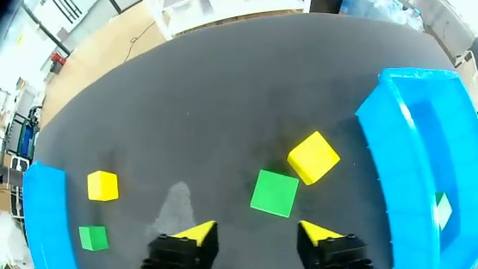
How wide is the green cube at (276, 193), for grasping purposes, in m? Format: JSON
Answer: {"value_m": 0.029}
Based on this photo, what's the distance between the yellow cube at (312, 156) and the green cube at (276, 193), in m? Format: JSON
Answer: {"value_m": 0.038}
